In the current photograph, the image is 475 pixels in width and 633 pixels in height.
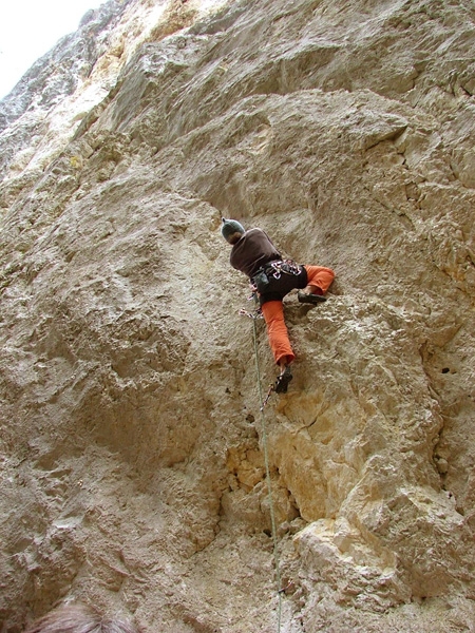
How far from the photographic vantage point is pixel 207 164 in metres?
5.99

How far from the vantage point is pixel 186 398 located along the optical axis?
13.6ft

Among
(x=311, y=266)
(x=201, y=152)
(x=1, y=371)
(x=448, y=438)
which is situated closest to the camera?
(x=448, y=438)

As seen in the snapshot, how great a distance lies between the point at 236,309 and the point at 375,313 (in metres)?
1.30

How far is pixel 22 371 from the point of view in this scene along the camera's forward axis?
5117 mm

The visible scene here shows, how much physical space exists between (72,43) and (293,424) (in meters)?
15.6

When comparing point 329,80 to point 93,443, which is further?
point 329,80

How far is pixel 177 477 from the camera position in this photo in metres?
3.93

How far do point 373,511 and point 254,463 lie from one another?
106 centimetres

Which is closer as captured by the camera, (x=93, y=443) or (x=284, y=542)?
(x=284, y=542)

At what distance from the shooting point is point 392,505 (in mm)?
2830

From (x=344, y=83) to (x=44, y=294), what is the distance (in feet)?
12.9

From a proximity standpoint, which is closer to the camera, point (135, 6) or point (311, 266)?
point (311, 266)

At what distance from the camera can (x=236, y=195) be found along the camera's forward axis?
5461mm

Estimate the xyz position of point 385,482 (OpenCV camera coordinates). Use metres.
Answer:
(0.83, 0.93, 2.91)

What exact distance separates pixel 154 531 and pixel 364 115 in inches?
154

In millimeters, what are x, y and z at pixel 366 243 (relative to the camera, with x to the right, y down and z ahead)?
(1016, -577, 4074)

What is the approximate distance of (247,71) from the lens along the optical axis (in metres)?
6.53

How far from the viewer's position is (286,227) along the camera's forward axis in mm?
4766

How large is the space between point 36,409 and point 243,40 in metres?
5.78

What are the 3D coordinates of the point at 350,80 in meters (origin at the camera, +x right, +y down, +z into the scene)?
(1.15, -2.39, 5.26)

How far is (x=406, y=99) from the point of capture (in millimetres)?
4691

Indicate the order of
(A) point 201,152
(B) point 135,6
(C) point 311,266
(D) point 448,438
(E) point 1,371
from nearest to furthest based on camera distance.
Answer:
(D) point 448,438 → (C) point 311,266 → (E) point 1,371 → (A) point 201,152 → (B) point 135,6
